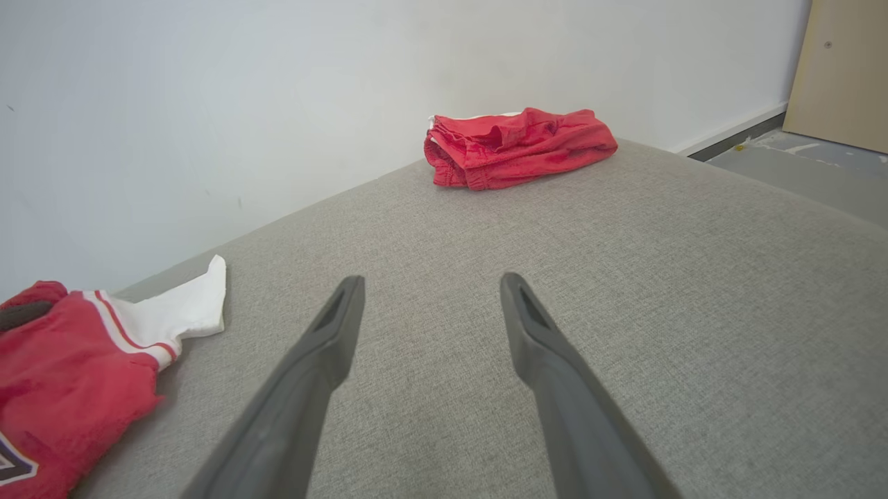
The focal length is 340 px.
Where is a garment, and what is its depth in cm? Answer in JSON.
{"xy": [488, 151], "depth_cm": 30.0}
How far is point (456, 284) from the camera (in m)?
0.233
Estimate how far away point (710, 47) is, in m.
0.701
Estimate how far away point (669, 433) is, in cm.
13.9
